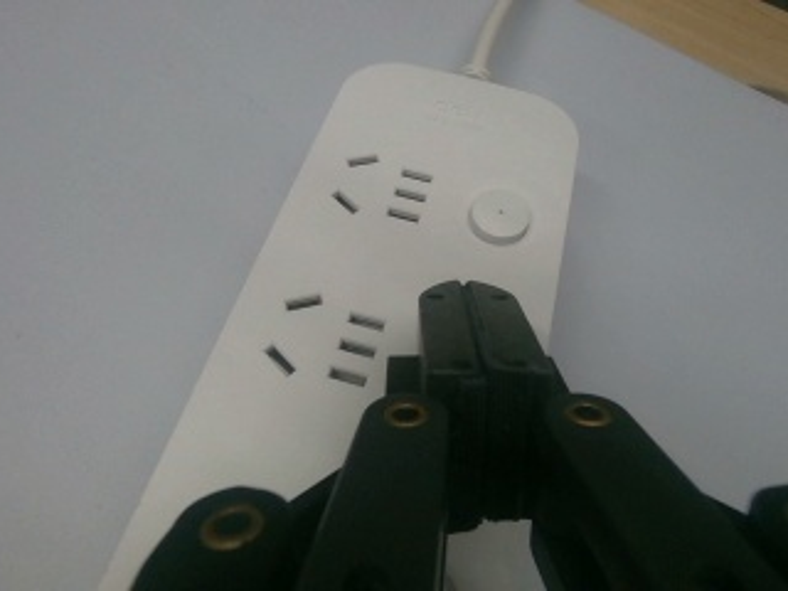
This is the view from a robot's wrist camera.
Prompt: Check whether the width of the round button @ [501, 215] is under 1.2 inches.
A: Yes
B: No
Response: A

